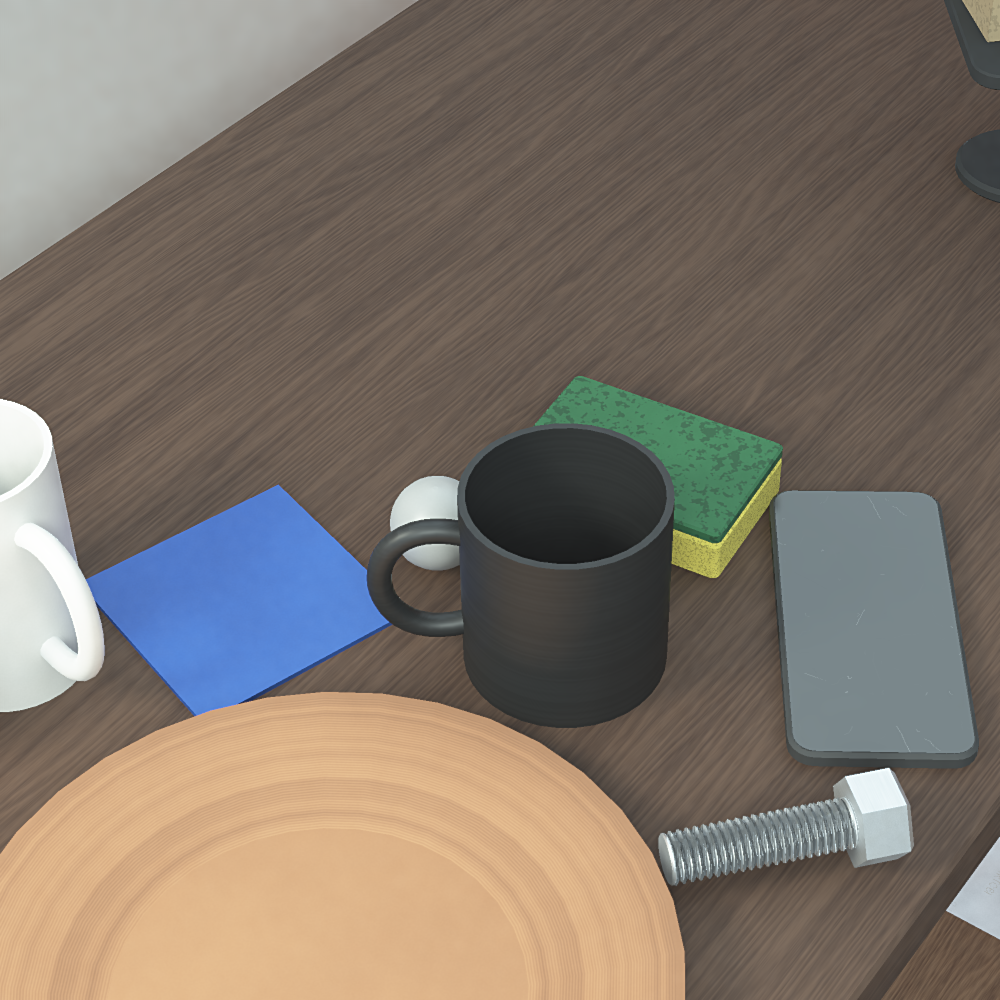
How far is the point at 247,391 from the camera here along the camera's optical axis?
1.020 meters

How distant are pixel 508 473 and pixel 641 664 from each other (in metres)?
0.092

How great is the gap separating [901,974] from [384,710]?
3.254 feet

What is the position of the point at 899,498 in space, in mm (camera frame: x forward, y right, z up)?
(945, 173, 1)

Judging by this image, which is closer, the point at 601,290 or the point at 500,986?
the point at 500,986

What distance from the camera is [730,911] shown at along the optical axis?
79.5 cm

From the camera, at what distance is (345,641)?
89.6 cm

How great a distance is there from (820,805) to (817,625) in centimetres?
10.7

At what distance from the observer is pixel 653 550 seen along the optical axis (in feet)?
2.685

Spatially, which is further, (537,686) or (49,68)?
(49,68)

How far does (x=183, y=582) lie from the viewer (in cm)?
92.3

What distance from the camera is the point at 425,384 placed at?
102.1 centimetres

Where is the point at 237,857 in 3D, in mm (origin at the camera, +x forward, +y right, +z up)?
(813, -97, -133)

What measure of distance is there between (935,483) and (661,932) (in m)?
0.288

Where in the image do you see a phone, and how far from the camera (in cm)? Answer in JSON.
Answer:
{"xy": [869, 631], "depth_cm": 88.7}

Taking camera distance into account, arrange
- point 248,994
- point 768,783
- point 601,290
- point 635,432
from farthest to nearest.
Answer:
1. point 601,290
2. point 635,432
3. point 768,783
4. point 248,994

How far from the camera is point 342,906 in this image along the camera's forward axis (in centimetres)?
79.5

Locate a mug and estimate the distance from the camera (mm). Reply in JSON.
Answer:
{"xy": [36, 572], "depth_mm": 836}

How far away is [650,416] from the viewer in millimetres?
959
